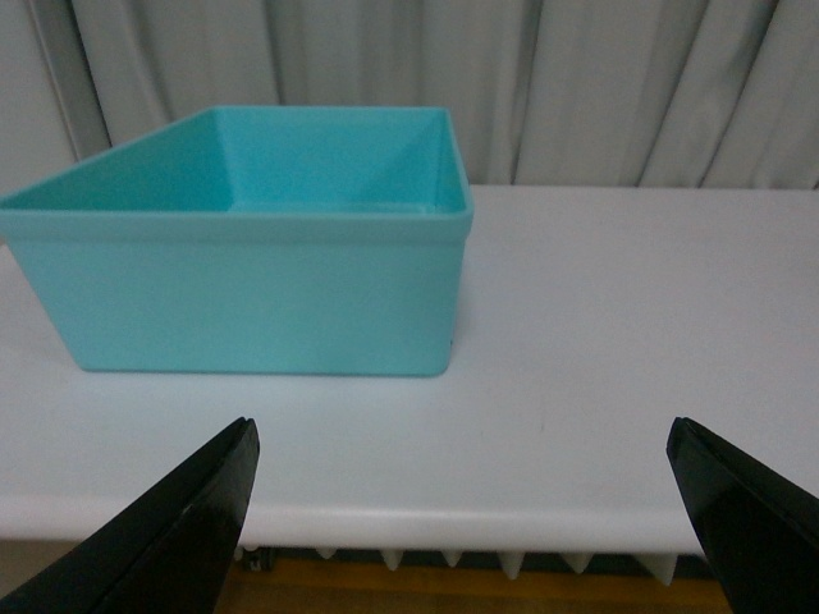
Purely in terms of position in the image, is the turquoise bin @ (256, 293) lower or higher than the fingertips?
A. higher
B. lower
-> A
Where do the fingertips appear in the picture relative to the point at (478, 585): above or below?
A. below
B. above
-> B
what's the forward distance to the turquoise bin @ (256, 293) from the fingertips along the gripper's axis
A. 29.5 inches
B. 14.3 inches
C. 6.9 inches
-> C
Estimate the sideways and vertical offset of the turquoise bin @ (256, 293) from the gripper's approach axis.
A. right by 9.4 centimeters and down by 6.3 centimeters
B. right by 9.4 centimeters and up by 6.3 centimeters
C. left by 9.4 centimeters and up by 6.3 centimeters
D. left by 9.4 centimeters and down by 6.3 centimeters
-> D
